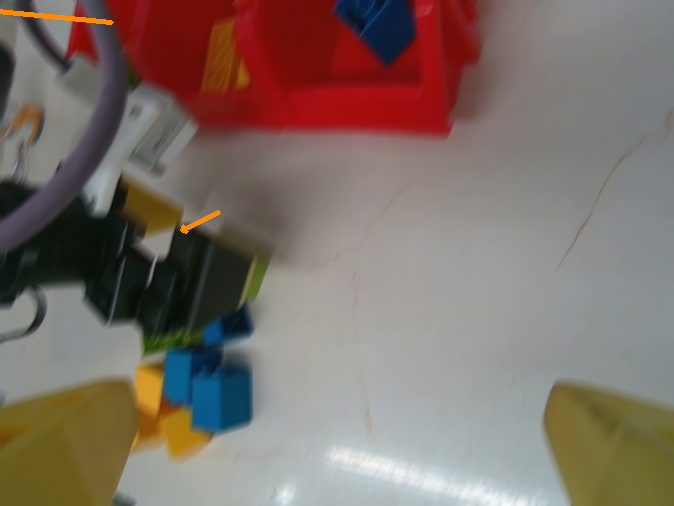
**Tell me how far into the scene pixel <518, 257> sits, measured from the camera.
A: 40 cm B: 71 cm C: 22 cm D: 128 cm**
C

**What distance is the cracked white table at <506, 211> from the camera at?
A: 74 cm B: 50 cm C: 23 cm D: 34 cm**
C

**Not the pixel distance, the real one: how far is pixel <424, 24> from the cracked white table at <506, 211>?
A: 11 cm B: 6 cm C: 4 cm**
A

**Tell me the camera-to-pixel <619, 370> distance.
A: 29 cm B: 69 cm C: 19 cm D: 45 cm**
C

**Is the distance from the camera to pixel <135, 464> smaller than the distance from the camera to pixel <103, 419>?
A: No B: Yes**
A

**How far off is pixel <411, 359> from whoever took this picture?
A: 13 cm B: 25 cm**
B

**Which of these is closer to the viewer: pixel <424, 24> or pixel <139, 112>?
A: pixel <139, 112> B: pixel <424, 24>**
B

